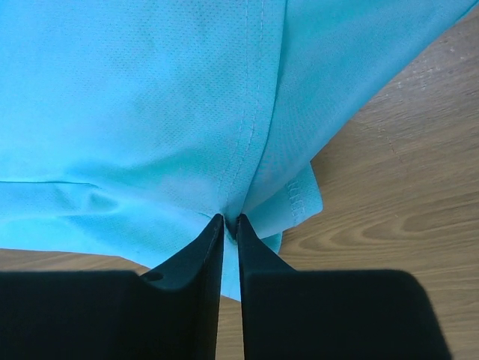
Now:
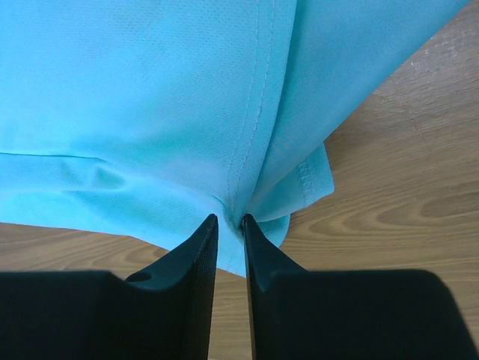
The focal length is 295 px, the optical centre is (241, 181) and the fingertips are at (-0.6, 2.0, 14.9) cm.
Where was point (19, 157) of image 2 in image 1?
[14, 184]
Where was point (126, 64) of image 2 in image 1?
[121, 99]
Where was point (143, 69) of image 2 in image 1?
[137, 103]
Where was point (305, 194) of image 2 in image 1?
[296, 213]
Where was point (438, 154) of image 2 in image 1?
[416, 174]
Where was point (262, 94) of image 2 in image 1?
[254, 118]
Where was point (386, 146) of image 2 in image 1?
[368, 168]
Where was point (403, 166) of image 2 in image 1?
[384, 185]
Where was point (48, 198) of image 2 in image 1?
[43, 223]
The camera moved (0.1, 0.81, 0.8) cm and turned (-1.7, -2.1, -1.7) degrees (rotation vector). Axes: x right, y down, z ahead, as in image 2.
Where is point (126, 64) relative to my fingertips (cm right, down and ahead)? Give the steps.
In image 1: (121, 99)
Lens distortion: small
With the camera's turn undone = (121, 99) rotated by (1.7, 2.1, 1.7) degrees = (135, 87)
Disparity in y = 87 - 64 = 23 px
Pixels from centre = 87 - 181 = -94 px
Depth = (focal length * move down - pixels from centre * move ahead) / disparity = (295 * 0.81 - (-94) * 0.8) / 23 = (238.95 - (-75.2)) / 23 = 314.15 / 23 = 13.7 cm
Right of the camera = (x - centre x) * depth / focal length = (126 - 241) * 13.7 / 295 = -5.3 cm
Down from the camera = (y - centre y) * depth / focal length = (64 - 181) * 13.7 / 295 = -5.4 cm
Offset = (right, down, depth) - fingertips = (-5.3, -5.4, 13.7) - (-0.6, 2.0, 14.9) = (-4.7, -7.4, -1.2) cm
Between the fingers? no
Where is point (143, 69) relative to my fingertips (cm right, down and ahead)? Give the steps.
In image 1: (137, 103)
Lens distortion: small
With the camera's turn undone = (137, 103) rotated by (1.7, 2.1, 1.7) degrees = (151, 92)
Disparity in y = 92 - 69 = 23 px
Pixels from centre = 92 - 181 = -89 px
Depth = (focal length * move down - pixels from centre * move ahead) / disparity = (295 * 0.81 - (-89) * 0.8) / 23 = (238.95 - (-71.2)) / 23 = 310.15 / 23 = 13.5 cm
Right of the camera = (x - centre x) * depth / focal length = (143 - 241) * 13.5 / 295 = -4.5 cm
Down from the camera = (y - centre y) * depth / focal length = (69 - 181) * 13.5 / 295 = -5.1 cm
Offset = (right, down, depth) - fingertips = (-4.5, -5.1, 13.5) - (-0.6, 2.0, 14.9) = (-3.9, -7.1, -1.4) cm
Between the fingers? no
